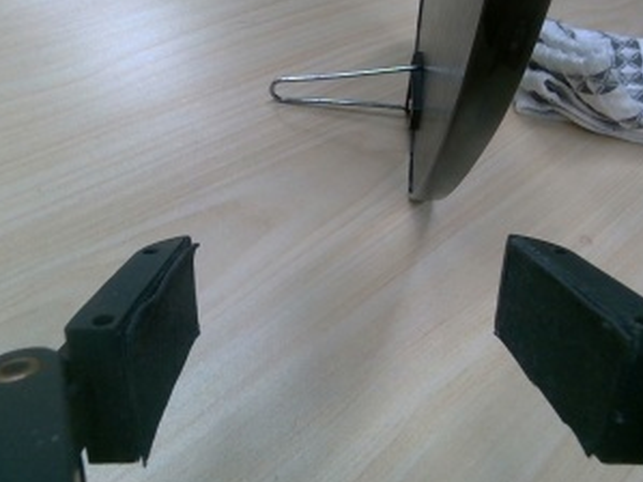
**Question:** Could you tell me how far apart the point at (362, 24) and the point at (534, 102) really are in millimetres?
**Answer:** 112 mm.

**Question:** Could you tell me how far apart the point at (620, 74) and the point at (336, 397) really are in millimetres?
**Answer:** 225 mm.

**Question:** Could you tell me how far apart the point at (611, 29) and the point at (207, 201) really are in millimetres?
**Answer:** 320 mm.

**Question:** Which of the point at (534, 102) and the point at (207, 201) is at the front, depth-wise?
**Answer:** The point at (207, 201).

